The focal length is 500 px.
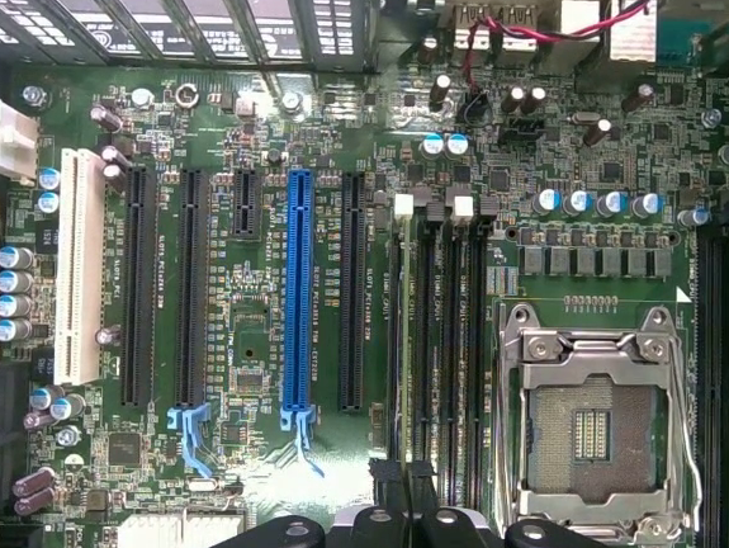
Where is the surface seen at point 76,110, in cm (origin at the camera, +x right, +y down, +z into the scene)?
(-11.4, -6.5, 20.1)

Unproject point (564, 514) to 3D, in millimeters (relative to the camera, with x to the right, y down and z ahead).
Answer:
(78, 94, 188)

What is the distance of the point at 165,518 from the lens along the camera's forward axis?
0.188 m

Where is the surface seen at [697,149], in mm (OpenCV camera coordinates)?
(138, -52, 203)

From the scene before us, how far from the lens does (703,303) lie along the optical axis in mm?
198

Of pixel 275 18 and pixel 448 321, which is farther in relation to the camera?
pixel 448 321

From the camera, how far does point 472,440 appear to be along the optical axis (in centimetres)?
19.3

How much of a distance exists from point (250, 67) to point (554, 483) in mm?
204

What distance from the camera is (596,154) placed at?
0.663 feet

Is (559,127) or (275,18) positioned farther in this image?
(559,127)

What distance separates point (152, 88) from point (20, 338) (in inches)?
4.32

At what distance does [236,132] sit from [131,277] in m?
0.070

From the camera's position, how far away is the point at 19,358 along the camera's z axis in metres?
0.194

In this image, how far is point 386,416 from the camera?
0.640 ft

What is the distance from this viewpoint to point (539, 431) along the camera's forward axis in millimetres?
192

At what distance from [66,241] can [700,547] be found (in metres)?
0.273

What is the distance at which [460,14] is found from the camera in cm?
18.6

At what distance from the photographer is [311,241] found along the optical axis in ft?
0.638

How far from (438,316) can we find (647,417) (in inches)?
3.67

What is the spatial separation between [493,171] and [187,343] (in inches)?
5.46
